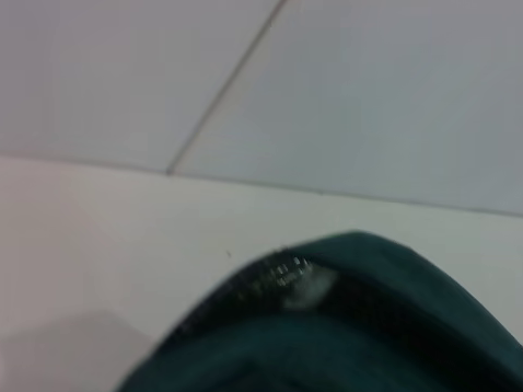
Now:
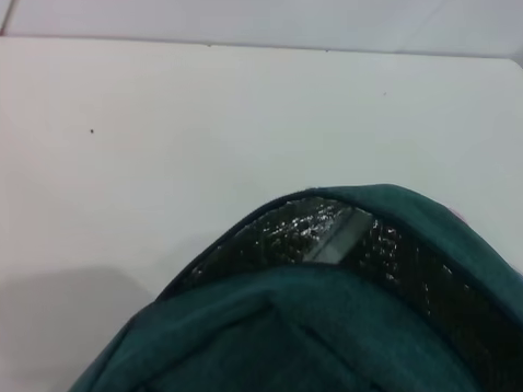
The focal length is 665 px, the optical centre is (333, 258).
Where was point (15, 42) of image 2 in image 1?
[178, 179]
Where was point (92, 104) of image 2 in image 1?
[231, 232]
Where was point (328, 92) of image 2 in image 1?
[418, 239]
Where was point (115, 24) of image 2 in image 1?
[255, 171]
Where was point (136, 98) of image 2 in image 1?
[264, 230]
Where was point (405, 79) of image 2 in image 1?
[485, 233]
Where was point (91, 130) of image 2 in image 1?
[229, 253]
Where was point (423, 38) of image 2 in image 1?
[503, 200]
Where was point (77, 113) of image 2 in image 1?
[219, 238]
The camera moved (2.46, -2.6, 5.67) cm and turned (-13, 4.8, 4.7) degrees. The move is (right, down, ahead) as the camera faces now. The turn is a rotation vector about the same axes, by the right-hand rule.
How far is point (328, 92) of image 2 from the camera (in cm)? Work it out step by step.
Match in image 1: (418, 239)
Lens distortion: small
Corrected for the turn = (418, 239) rotated by (13, -4.8, -4.7) degrees = (355, 80)
Shift in x = 355 - 328 = 27 px
Pixels from centre = 355 - 333 = 22 px
Depth = (focal length * move right - pixels from centre * move ahead) / shift = (665 * 2.46 - 22 * 5.67) / 27 = (1635.9 - 124.74) / 27 = 1511.16 / 27 = 56.0 cm
